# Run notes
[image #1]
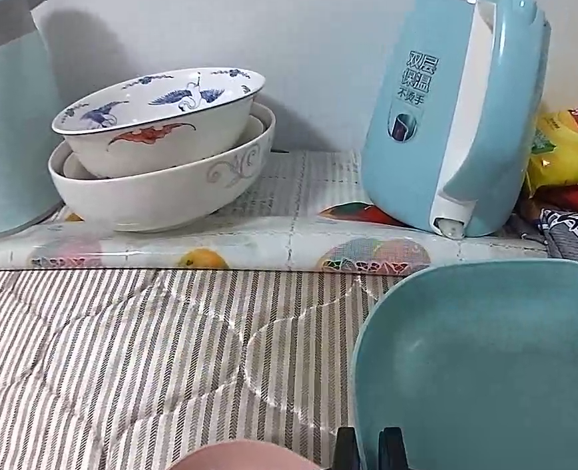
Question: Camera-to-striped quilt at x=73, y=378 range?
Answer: Depth: 237 millimeters.

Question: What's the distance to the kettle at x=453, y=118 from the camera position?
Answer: About 264 millimeters from the camera.

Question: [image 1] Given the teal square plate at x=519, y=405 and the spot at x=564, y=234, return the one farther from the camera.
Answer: The spot at x=564, y=234, I'd say.

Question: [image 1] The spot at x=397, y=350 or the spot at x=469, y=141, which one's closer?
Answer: The closer one is the spot at x=397, y=350.

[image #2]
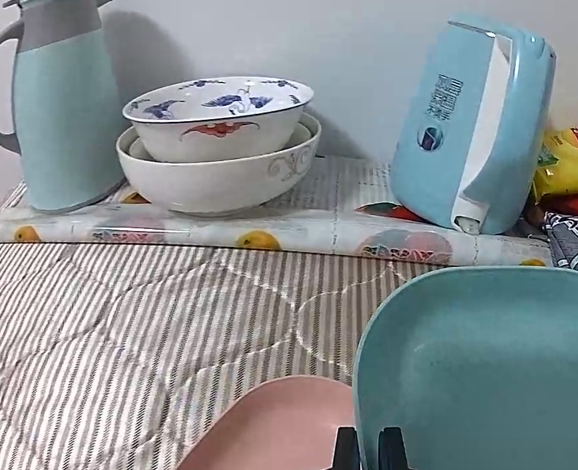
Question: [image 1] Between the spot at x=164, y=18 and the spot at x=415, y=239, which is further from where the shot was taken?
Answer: That would be the spot at x=164, y=18.

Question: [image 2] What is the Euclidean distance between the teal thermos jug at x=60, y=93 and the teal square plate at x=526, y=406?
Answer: Close to 437 millimeters.

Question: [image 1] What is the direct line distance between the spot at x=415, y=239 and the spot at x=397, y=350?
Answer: It comes to 169 millimeters.

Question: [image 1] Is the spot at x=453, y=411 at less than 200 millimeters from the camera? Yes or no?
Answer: Yes

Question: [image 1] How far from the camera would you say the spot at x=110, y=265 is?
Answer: Approximately 302 millimeters.

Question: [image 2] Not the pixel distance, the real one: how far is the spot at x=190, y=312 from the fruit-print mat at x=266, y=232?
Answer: About 91 millimeters apart.

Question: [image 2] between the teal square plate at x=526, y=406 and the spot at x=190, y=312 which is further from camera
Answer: The spot at x=190, y=312 is further.

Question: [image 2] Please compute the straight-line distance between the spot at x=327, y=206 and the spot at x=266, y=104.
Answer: Looks like 136 millimeters.

